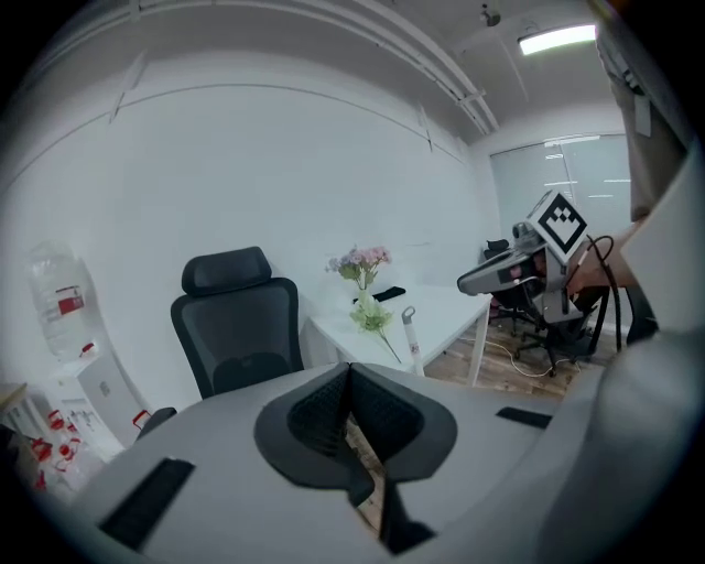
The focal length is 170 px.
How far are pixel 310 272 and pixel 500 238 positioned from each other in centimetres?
263.6

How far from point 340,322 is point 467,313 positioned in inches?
21.97

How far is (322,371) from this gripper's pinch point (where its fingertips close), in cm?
2.9

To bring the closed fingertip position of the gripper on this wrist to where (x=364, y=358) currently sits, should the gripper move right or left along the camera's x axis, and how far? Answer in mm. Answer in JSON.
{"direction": "right", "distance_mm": 32}

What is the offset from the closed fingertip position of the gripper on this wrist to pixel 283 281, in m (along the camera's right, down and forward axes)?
(-0.290, -0.058, 0.565)

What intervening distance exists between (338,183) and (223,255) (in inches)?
27.72

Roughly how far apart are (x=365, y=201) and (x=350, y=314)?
2.340 feet

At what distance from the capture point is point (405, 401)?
62mm

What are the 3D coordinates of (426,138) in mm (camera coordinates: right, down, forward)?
(762, -1441, 1260)

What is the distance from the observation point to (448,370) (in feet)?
4.18

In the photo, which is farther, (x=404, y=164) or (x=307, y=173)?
(x=404, y=164)

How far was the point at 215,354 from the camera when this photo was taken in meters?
0.52

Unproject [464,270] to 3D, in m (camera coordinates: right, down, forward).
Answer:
(1.296, -0.139, 1.674)

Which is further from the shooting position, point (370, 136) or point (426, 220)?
point (426, 220)

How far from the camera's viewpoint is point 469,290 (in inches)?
7.96

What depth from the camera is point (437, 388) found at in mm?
68

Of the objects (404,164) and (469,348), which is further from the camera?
(469,348)

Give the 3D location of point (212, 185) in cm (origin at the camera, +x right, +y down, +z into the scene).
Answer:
(-62.0, -43.6, 55.5)

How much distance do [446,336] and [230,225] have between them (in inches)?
37.99

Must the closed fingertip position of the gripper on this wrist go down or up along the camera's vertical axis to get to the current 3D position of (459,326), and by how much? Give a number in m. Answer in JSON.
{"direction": "down", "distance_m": 0.106}

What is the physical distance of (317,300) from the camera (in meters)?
0.87

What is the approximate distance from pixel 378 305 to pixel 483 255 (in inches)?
88.61

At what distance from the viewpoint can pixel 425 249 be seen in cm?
128.6

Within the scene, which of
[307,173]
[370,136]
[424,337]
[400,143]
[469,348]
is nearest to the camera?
[424,337]

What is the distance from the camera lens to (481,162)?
1.75 meters

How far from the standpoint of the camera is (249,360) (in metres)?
0.56

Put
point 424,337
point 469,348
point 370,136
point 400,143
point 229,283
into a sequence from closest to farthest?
1. point 424,337
2. point 229,283
3. point 370,136
4. point 400,143
5. point 469,348
